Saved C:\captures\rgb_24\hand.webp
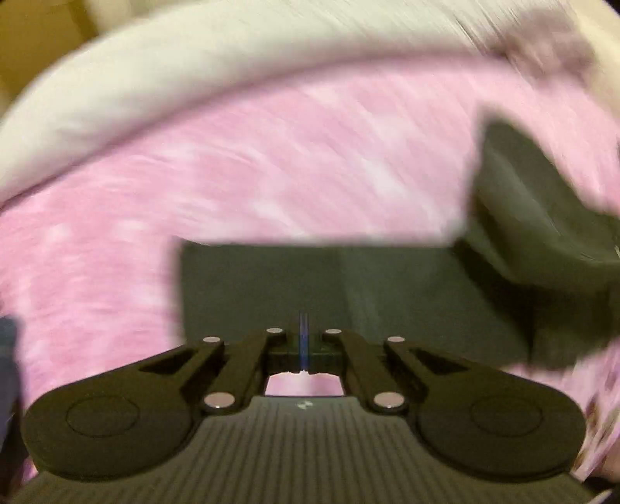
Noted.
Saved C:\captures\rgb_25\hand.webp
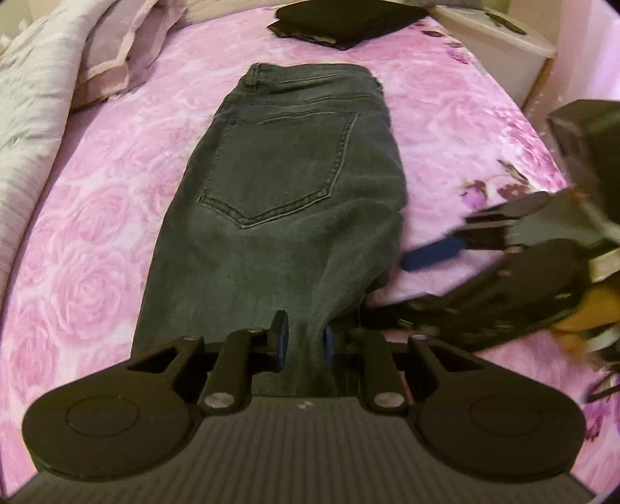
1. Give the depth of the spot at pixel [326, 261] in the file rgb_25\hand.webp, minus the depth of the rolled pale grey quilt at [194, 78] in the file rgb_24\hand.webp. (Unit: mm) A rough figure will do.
-172 millimetres
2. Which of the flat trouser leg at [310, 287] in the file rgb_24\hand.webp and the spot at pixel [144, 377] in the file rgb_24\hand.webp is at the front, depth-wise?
the spot at pixel [144, 377] in the file rgb_24\hand.webp
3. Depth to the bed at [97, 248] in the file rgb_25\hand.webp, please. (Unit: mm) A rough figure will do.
257 millimetres
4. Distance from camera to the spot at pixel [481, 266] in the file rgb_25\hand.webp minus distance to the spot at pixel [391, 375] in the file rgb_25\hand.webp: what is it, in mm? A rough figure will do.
145 millimetres
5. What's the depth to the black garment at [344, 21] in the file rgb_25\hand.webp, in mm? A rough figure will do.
404 millimetres
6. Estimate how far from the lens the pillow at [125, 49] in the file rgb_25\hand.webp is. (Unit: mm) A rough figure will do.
389 millimetres
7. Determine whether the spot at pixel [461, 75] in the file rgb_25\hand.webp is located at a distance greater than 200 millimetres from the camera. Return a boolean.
true
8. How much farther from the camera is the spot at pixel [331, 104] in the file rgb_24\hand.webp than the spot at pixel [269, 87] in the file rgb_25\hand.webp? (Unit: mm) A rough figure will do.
59 millimetres
